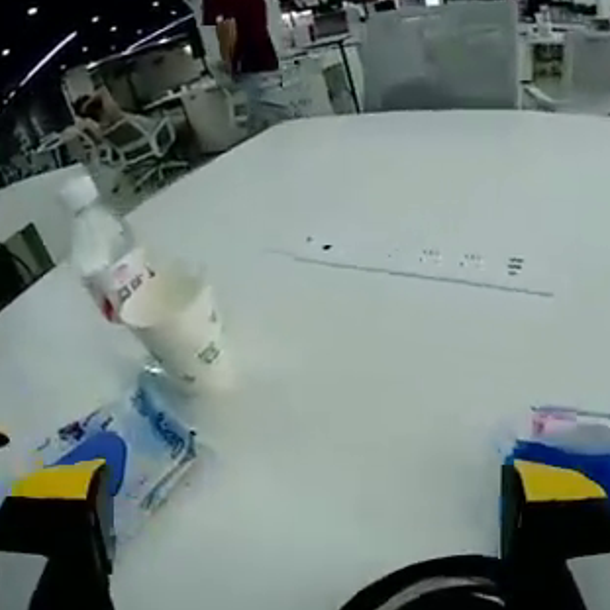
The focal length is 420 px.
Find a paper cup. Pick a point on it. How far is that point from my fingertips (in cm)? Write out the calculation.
Where the fingertips would meet: at (335, 454), depth ≈ 12.8 cm
Paper cup: at (191, 363), depth ≈ 30.0 cm
Ahead = object depth - fingertip depth = 30.0 - 12.8 = 17.2 cm
Right of the fingertips ≈ -9.3 cm
Down from the fingertips ≈ 0.3 cm
Straight-line distance = √(ahead² + right² + down²) = √(17.2² + (-9.3)² + 0.3²) = 19.6 cm
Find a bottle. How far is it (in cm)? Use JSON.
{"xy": [112, 265], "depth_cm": 30.0}
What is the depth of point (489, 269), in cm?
35.8
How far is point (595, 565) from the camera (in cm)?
13.5
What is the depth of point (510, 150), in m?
0.580
